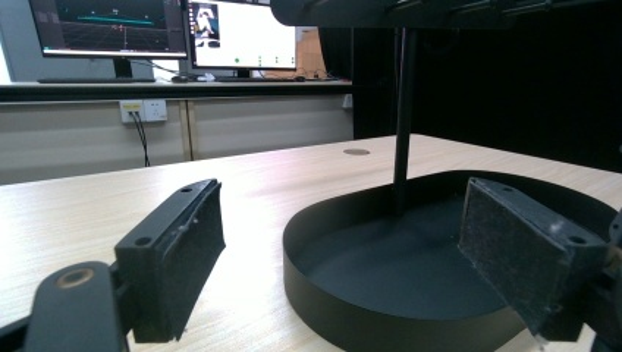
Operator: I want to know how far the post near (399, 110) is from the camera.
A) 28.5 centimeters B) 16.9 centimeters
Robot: A
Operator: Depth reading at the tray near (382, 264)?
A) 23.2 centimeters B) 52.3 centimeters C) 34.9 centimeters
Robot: A
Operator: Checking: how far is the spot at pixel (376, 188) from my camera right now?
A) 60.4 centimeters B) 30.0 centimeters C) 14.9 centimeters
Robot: B
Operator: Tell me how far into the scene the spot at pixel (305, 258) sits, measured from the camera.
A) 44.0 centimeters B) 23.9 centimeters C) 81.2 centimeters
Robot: B
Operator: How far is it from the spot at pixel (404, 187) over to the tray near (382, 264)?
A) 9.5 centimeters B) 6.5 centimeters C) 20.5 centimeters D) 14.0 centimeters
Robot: A
